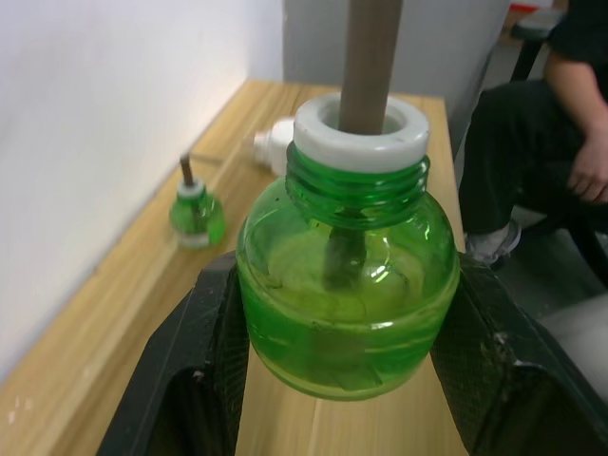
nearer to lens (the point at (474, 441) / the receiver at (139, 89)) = not in this picture
